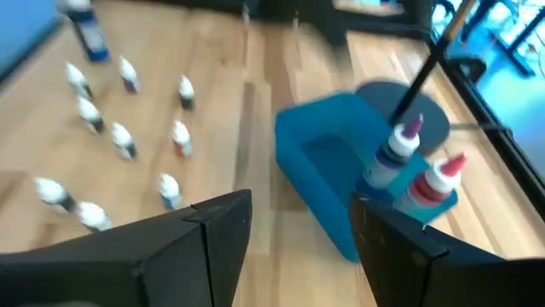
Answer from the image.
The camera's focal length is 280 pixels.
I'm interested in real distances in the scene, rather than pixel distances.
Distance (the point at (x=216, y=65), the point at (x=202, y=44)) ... 6.5 cm
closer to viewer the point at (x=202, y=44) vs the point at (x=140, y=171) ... the point at (x=140, y=171)
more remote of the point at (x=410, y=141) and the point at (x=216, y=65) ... the point at (x=216, y=65)
